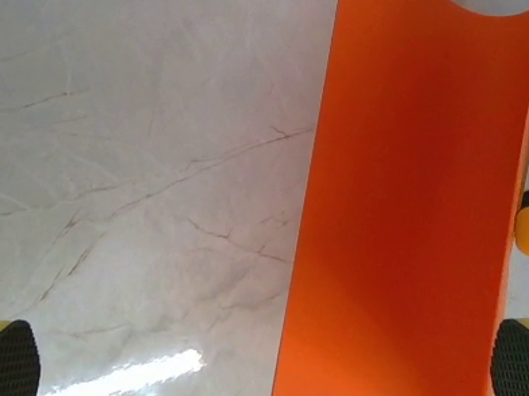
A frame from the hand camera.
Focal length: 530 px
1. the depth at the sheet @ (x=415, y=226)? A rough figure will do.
The sheet @ (x=415, y=226) sits about 21 centimeters away.
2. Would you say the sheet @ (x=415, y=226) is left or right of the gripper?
Right!
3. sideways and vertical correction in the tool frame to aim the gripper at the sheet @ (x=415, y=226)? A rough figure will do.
You'd move 6 centimeters to the right and 5 centimeters down.
